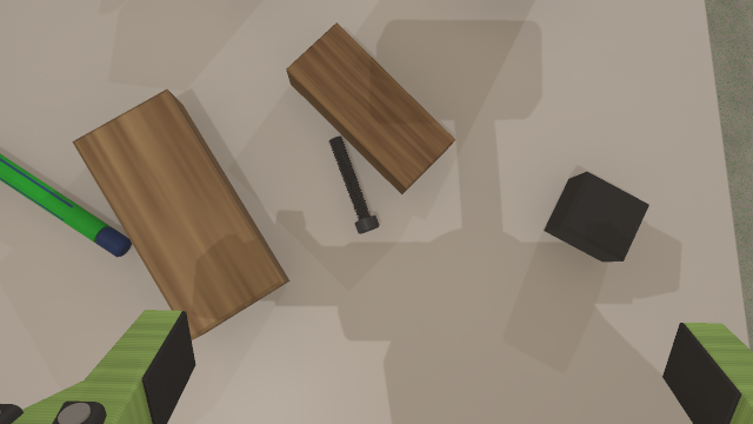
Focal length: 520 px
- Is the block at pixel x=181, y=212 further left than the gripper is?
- Yes
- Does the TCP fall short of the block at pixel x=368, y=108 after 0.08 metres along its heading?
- Yes
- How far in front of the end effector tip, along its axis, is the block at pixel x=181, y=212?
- That'd be 7.8 centimetres.
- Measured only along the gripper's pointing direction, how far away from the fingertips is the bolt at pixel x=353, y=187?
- 10.2 centimetres forward.
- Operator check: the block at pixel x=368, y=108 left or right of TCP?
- Left, that's it.
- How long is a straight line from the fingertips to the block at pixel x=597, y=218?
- That's about 11.7 centimetres.
